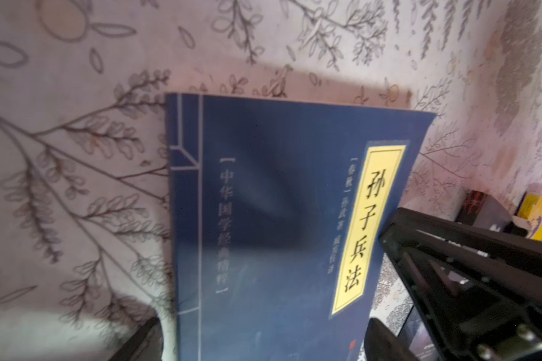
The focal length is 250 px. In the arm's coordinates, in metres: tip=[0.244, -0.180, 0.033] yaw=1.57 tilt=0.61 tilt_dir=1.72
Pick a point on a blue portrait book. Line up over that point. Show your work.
Blue portrait book: at (289, 175)
Where the gripper would land: (242, 295)
Gap right in the image ≈ 0.022 m
Gap up in the image ≈ 0.047 m
Image right, in the arm's axes = (cos(yaw), sin(yaw)) = (cos(1.57), sin(1.57)) = (0.001, 1.000)
Image up, in the arm's axes = (-sin(yaw), cos(yaw)) = (-1.000, 0.001)
Move = gap right × image right + gap up × image up = 0.022 × (0.001, 1.000) + 0.047 × (-1.000, 0.001) = (-0.047, 0.022) m
Goal = tip + move = (0.244, -0.180) + (-0.047, 0.022) = (0.197, -0.158) m
Length of the move = √((-0.047)² + 0.022²) = 0.052 m
Lined up before moving (within 0.02 m)? 0.052 ≥ 0.02, so no
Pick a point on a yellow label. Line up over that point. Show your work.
Yellow label: at (382, 161)
Where the gripper would land: (242, 295)
Gap right in the image ≈ 0.082 m
Gap up in the image ≈ 0.042 m
Image right, in the arm's axes = (cos(yaw), sin(yaw)) = (cos(1.57), sin(1.57)) = (0.001, 1.000)
Image up, in the arm's axes = (-sin(yaw), cos(yaw)) = (-1.000, 0.001)
Move = gap right × image right + gap up × image up = 0.082 × (0.001, 1.000) + 0.042 × (-1.000, 0.001) = (-0.042, 0.082) m
Goal = tip + move = (0.244, -0.180) + (-0.042, 0.082) = (0.202, -0.098) m
Length of the move = √((-0.042)² + 0.082²) = 0.092 m
Lined up before moving (within 0.02 m)? 0.092 ≥ 0.02, so no
